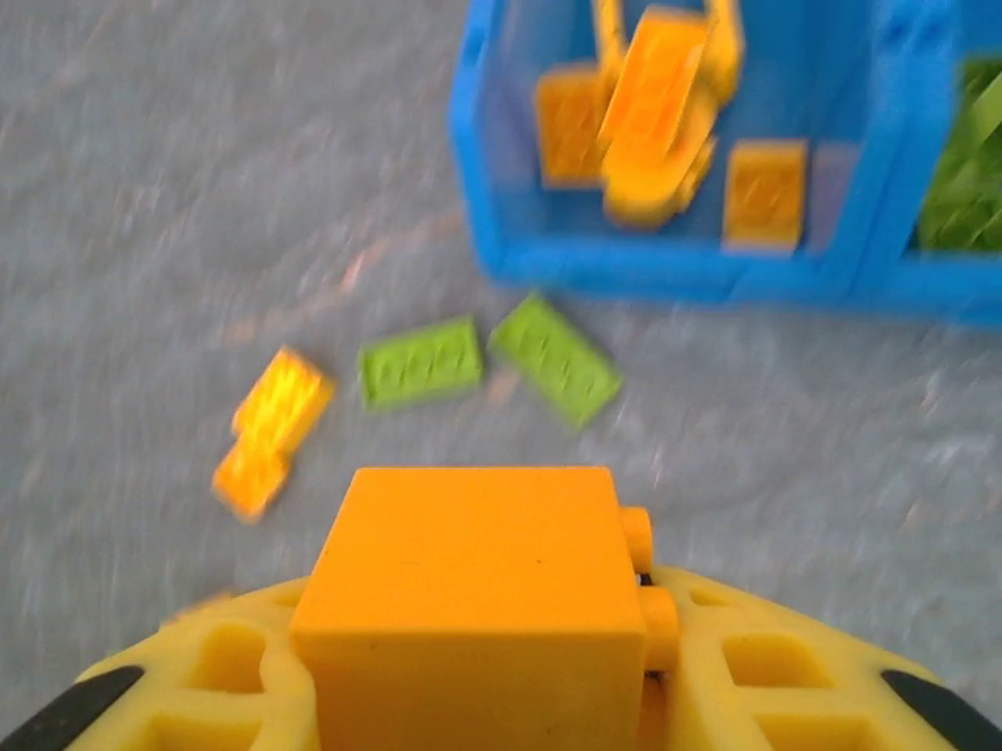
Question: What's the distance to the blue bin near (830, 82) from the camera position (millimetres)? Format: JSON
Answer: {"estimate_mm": 264}

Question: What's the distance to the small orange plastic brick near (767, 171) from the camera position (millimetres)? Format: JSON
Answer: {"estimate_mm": 281}

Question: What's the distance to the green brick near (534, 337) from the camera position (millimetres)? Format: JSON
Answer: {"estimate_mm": 306}

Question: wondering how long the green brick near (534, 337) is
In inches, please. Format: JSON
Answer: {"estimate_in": 2.5}

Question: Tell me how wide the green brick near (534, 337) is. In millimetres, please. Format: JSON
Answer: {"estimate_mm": 33}

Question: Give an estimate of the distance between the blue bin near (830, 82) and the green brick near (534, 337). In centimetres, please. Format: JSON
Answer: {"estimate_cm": 17.3}

